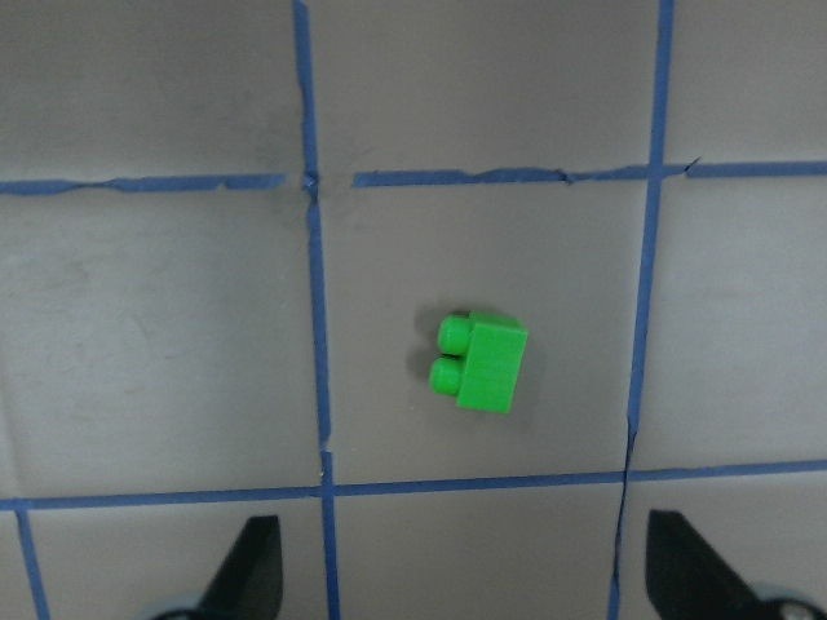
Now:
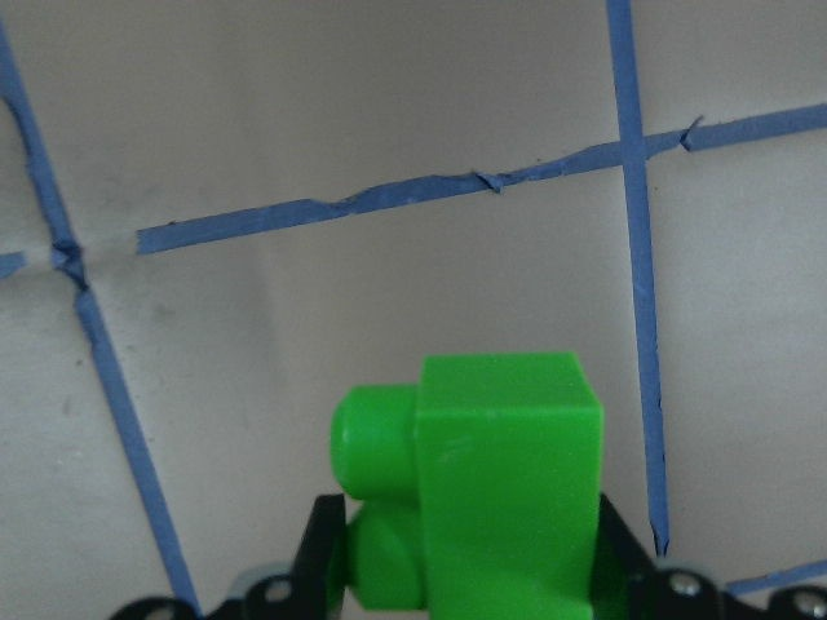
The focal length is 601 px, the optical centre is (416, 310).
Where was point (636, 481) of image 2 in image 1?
[614, 376]
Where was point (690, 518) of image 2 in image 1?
[653, 414]
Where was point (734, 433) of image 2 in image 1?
[695, 349]
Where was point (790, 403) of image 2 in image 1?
[742, 332]
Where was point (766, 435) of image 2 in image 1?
[720, 355]
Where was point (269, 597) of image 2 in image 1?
on the gripper
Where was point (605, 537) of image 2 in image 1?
on the gripper
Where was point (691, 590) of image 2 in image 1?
on the gripper
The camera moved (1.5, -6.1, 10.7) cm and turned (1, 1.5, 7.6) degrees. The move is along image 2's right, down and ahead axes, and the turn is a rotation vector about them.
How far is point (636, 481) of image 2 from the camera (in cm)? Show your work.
In image 1: (614, 376)
Lens distortion: small
Corrected for the turn = (614, 376) rotated by (-1, -1.5, -7.6) degrees = (605, 360)
Parallax in y = 360 − 481 = -121 px
Pixels from centre = 360 − 310 = 50 px
Depth = (focal length × move down − pixels from centre × move ahead) / parallax = (601 × (-6.1) − 50 × 10.7) / (-121) = (-3666.1 − 535) / (-121) = -4201.1 / (-121) = 34.7 cm
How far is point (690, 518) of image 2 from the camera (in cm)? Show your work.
In image 1: (653, 414)
Lens distortion: small
Corrected for the turn = (653, 414) rotated by (-1, -1.5, -7.6) degrees = (648, 393)
Parallax in y = 393 − 518 = -125 px
Pixels from centre = 393 − 310 = 83 px
Depth = (focal length × move down − pixels from centre × move ahead) / parallax = (601 × (-6.1) − 83 × 10.7) / (-125) = (-3666.1 − 888.1) / (-125) = -4554.2 / (-125) = 36.4 cm
